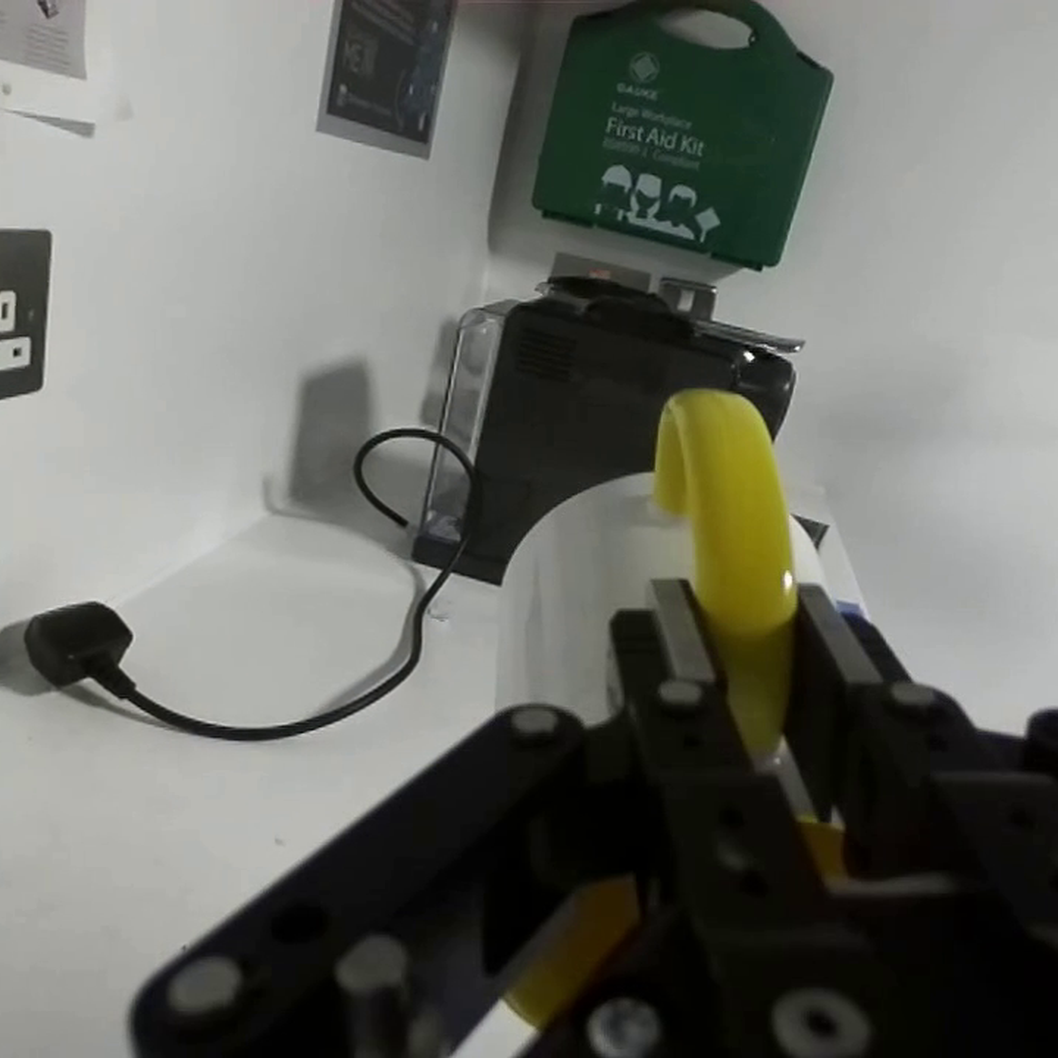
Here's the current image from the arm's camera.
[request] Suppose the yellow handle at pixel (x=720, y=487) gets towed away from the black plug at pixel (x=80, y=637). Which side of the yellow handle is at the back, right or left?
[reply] Left
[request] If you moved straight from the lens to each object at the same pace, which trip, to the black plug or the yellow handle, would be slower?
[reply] The black plug
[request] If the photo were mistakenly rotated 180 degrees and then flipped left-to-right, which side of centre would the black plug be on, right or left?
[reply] Left
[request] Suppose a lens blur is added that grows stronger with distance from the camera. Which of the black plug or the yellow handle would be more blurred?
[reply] The black plug
